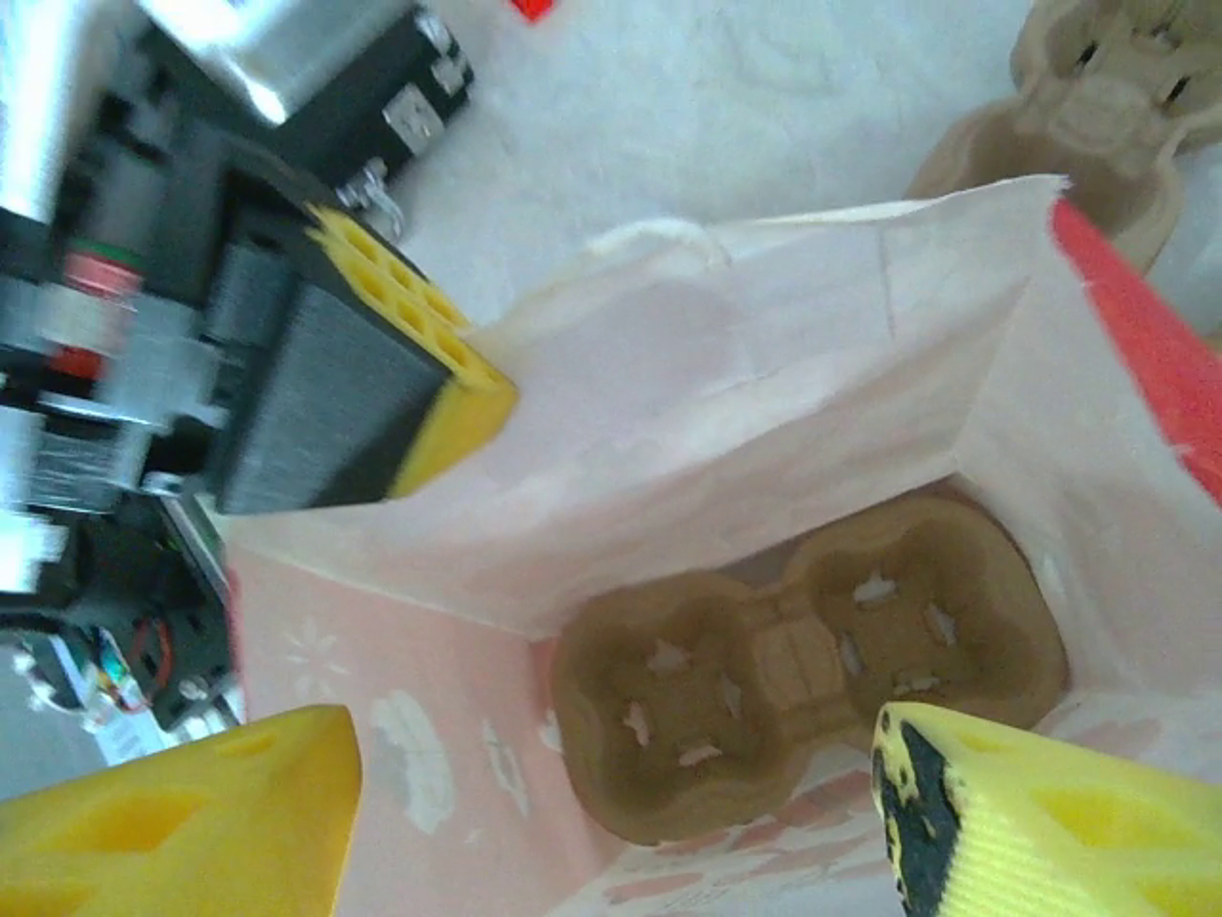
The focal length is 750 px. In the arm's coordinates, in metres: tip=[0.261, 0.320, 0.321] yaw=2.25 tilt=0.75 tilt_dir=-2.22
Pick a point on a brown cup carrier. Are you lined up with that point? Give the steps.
Brown cup carrier: at (821, 669)
Spot straight below the gripper: (739, 685)
Error right in the image ≈ 0.036 m
Error up in the image ≈ 0.007 m
Image right, in the arm's axes = (cos(yaw), sin(yaw)) = (cos(2.25), sin(2.25)) = (-0.628, 0.778)
Image up, in the arm's axes = (-sin(yaw), cos(yaw)) = (-0.778, -0.628)
Move = error right × image right + error up × image up = 0.036 × (-0.628, 0.778) + 0.007 × (-0.778, -0.628) = (-0.028, 0.024) m
Goal = tip + move = (0.261, 0.320) + (-0.028, 0.024) = (0.233, 0.344) m
Length of the move = √((-0.028)² + 0.024²) = 0.037 m
Lined up (within 0.02 m)? 0.037 ≥ 0.02, so no
